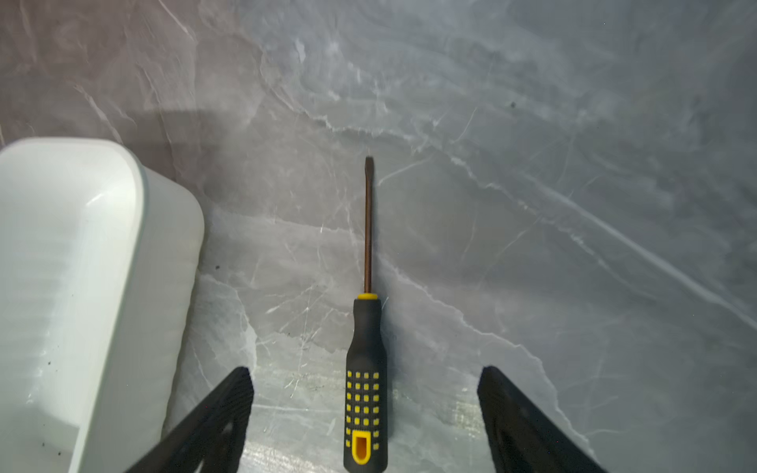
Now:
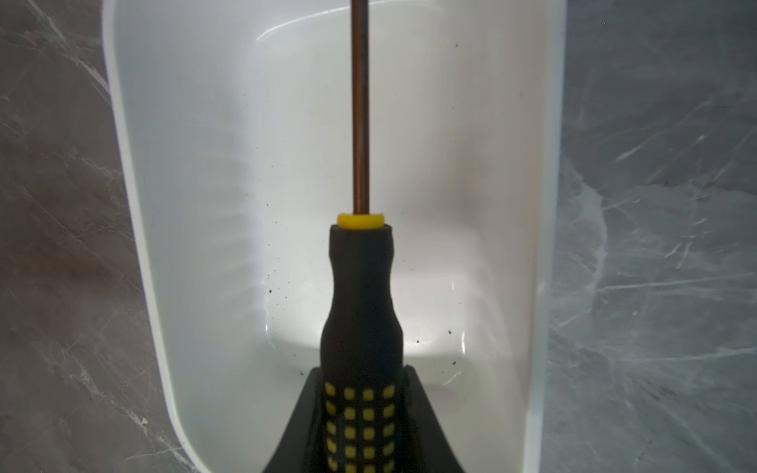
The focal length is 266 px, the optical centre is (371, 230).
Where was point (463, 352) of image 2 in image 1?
hidden
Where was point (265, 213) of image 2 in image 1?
[67, 301]
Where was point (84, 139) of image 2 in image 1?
out of view
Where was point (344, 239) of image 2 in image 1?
moved
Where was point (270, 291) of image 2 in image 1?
[48, 362]
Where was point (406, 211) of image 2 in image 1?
hidden
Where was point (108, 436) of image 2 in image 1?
out of view
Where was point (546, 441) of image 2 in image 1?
out of view
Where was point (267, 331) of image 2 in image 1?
[33, 397]
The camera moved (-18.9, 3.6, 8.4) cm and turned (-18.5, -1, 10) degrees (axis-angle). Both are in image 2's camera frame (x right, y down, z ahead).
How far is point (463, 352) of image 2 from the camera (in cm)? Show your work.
In image 1: hidden, so can't triangulate
Depth by eye ≈ 15.9 cm
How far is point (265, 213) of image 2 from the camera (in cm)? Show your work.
In image 1: (67, 301)
Lens distortion: small
Without the rotation = (67, 301) rotated by (18.5, 1, -10) degrees = (103, 260)
Disparity in x = 103 - 265 = -162 px
Pixels from centre = 103 - 371 = -268 px
Depth = (focal length * move right - pixels from centre * move ahead) / disparity = (266 * (-18.9) - (-268) * 8.4) / (-162) = (-5027.4 - (-2251.2)) / (-162) = -2776.2 / (-162) = 17.1 cm
